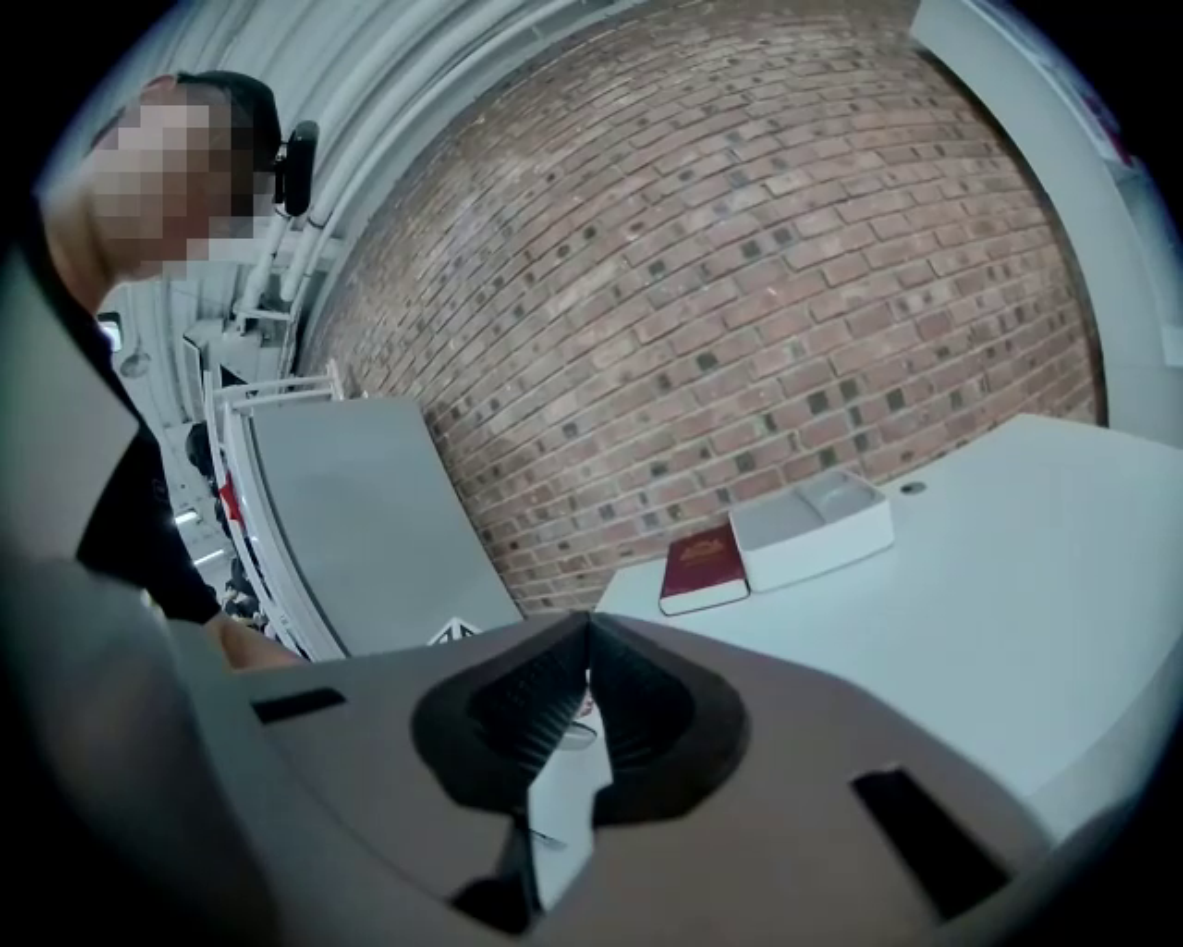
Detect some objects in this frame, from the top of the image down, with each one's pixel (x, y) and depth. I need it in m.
1. gray panel: [366, 509]; 0.562 m
2. white divided tray: [830, 520]; 0.351 m
3. dark red book: [705, 568]; 0.486 m

